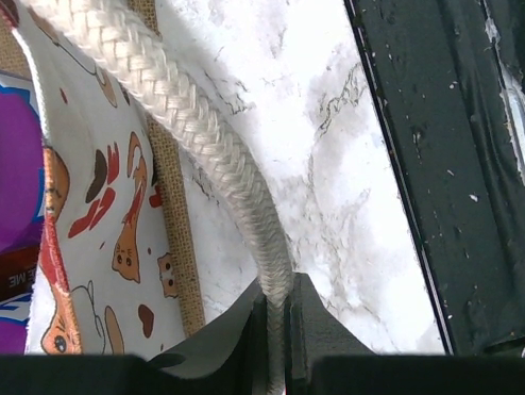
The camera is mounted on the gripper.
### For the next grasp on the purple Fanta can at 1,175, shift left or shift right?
left

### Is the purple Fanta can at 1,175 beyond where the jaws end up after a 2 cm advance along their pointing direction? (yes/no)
no

